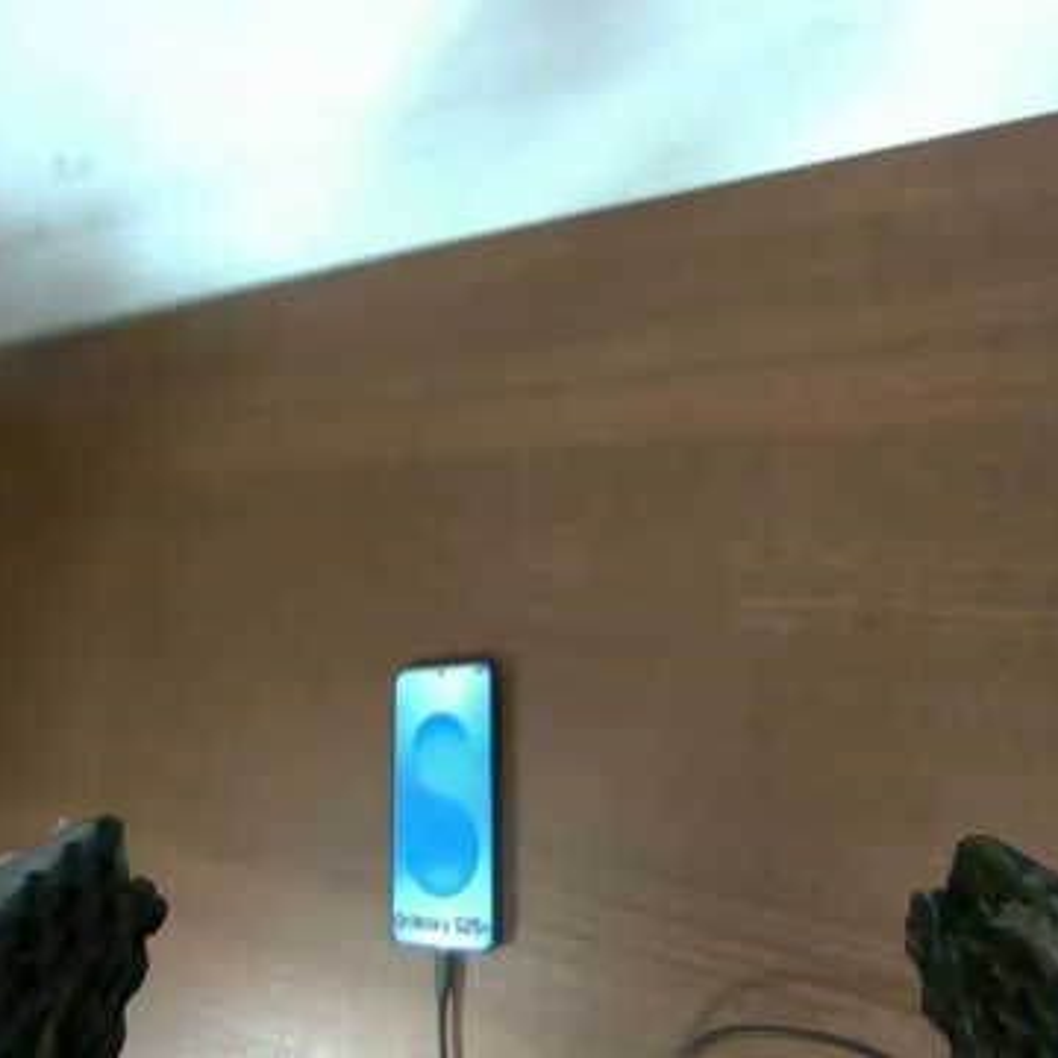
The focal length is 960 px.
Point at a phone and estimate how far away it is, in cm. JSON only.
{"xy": [445, 850], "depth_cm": 54.2}
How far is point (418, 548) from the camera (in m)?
0.612
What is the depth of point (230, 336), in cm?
76.2
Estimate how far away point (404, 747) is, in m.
0.573
